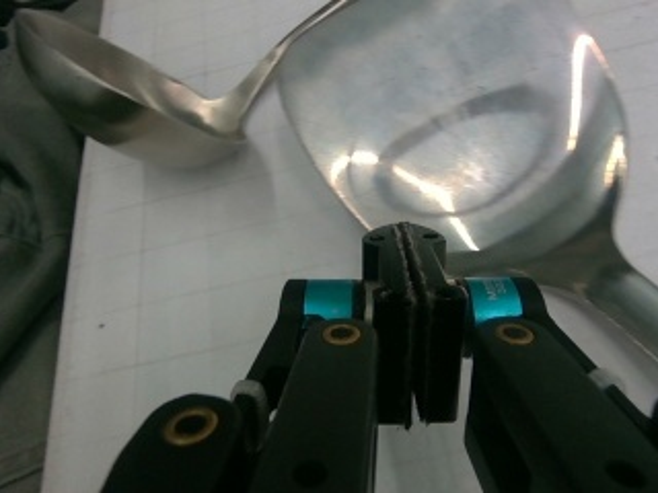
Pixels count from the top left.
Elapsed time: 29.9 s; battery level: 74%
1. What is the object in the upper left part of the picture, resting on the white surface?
It is a metal ladle.
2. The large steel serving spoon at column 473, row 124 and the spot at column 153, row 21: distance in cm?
15.7 cm
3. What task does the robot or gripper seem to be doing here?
It seems to be handling or getting ready to pick up metal kitchen utensils.
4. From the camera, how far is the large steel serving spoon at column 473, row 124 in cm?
14.8 cm
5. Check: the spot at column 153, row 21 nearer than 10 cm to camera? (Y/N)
N
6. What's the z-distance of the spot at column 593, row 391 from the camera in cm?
5.6 cm
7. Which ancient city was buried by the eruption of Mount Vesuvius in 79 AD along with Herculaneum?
Pompeii was buried by that eruption.
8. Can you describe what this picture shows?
A black gripper with teal bands is held closed above a white surface with faint grid lines, where a metal ladle and a wide metal turner are lying, with dark greyish fabric along the left edge.
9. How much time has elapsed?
The elapsed time is 29.9 s.
